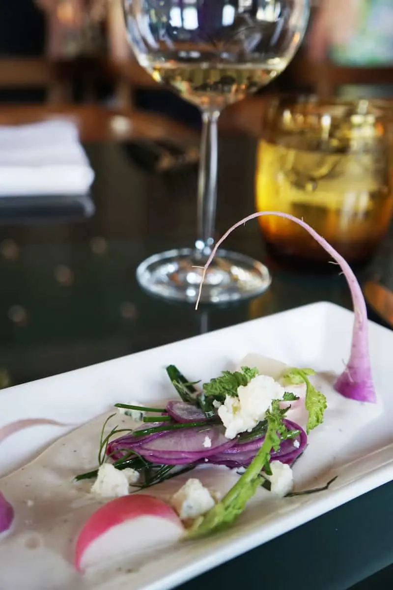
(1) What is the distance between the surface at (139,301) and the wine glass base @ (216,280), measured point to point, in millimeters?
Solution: 50 mm
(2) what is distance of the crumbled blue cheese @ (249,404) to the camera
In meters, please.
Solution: 0.344 m
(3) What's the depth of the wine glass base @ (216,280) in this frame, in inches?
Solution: 21.0 in
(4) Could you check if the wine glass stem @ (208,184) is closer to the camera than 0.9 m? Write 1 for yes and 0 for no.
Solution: 1
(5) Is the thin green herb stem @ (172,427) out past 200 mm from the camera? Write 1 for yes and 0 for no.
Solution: 1
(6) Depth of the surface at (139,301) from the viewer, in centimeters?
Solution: 50.8 cm
